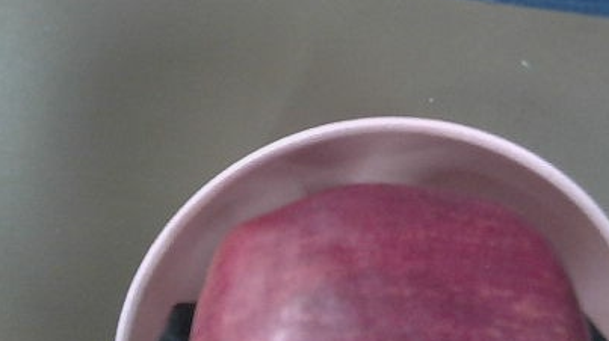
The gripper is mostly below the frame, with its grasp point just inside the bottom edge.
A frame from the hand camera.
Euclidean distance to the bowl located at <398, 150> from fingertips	2 inches
